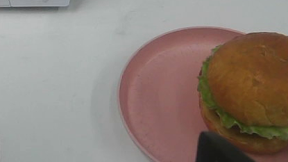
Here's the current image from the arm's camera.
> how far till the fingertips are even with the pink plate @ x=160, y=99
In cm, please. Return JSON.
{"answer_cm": 27.4}
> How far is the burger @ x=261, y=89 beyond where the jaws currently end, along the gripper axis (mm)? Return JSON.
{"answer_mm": 176}
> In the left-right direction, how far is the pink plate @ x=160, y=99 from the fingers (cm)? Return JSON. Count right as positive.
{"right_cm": 8.1}
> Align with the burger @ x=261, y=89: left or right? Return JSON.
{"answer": "right"}
